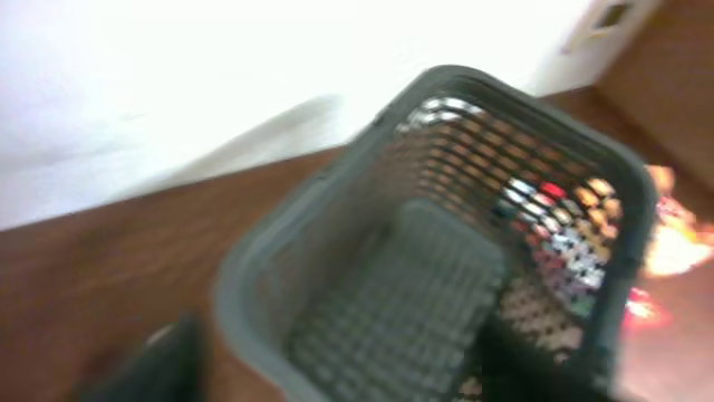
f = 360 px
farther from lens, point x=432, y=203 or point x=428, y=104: point x=432, y=203
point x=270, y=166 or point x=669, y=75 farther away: point x=669, y=75
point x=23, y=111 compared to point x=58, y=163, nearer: point x=23, y=111
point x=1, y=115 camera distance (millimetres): 425
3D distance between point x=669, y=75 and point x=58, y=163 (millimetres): 1204
